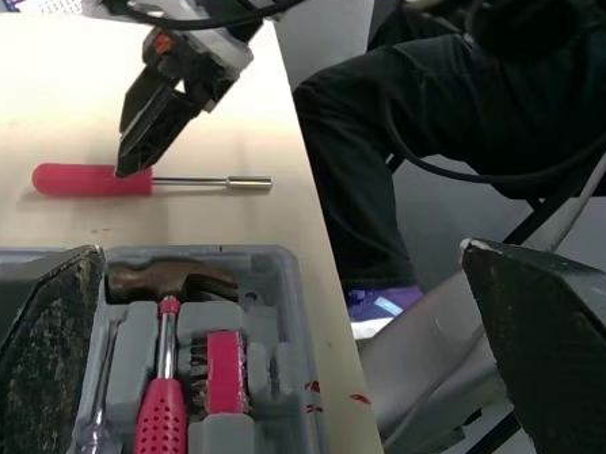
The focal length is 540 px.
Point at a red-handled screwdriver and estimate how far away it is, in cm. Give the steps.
Position in the image: (53, 179)
Opposite edges: (33, 179), (271, 186)
Span in the image = sqrt((271 - 33)^2 + (186 - 179)^2) = 238 px
Actual span: about 17.3 cm
Depth = focal length * actual span / span in the image = 540 * 17.3 / 238 = 39.3 cm
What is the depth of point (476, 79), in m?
0.84
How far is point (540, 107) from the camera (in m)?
0.82
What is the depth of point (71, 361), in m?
0.08
